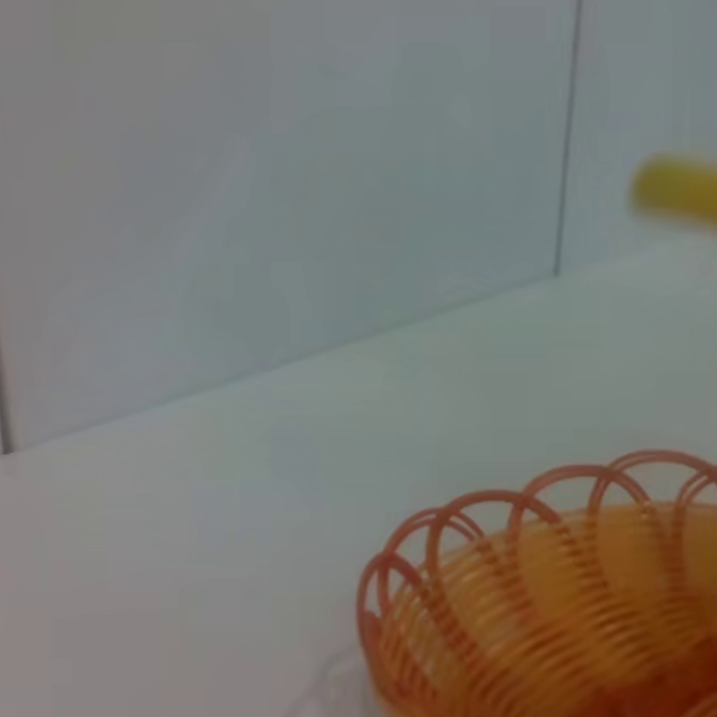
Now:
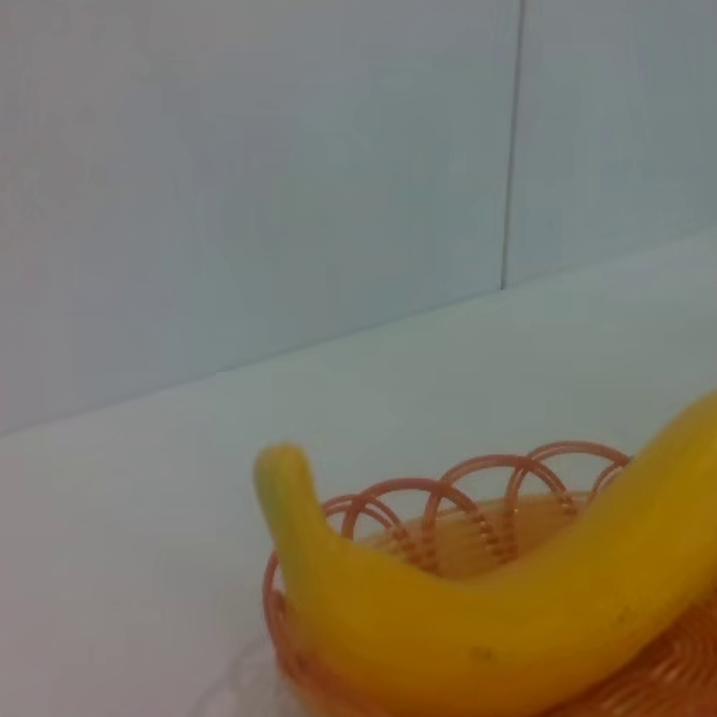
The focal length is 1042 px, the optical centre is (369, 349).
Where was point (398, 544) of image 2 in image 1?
[482, 557]
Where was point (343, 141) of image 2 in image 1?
[402, 131]
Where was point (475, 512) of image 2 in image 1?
[558, 523]
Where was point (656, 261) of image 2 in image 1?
[710, 244]
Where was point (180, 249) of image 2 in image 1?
[242, 244]
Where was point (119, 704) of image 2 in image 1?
[207, 716]
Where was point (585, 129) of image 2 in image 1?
[641, 111]
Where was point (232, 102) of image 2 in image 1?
[293, 95]
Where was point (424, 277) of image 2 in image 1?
[479, 265]
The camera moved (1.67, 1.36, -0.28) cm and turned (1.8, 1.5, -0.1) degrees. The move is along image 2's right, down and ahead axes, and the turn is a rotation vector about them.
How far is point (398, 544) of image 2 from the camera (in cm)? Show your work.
In image 1: (482, 557)
Lens distortion: small
Corrected for the turn = (482, 557) rotated by (-1.8, -1.5, 0.1) degrees = (455, 591)
Disparity in x = 455 − 398 = 57 px
Pixels from centre = 455 − 369 = 86 px
Depth = (focal length × move right − pixels from centre × move ahead) ÷ disparity = (1042 × 1.67 − 86 × (-0.28)) ÷ 57 = (1740.14 − (-24.08)) ÷ 57 = 1764.22 ÷ 57 = 31.0 cm
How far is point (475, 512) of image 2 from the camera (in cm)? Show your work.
In image 1: (558, 523)
Lens distortion: small
Corrected for the turn = (558, 523) rotated by (-1.8, -1.5, 0.1) degrees = (531, 556)
Disparity in x = 531 − 475 = 56 px
Pixels from centre = 531 − 369 = 162 px
Depth = (focal length × move right − pixels from centre × move ahead) ÷ disparity = (1042 × 1.67 − 162 × (-0.28)) ÷ 56 = (1740.14 − (-45.36)) ÷ 56 = 1785.5 ÷ 56 = 31.9 cm
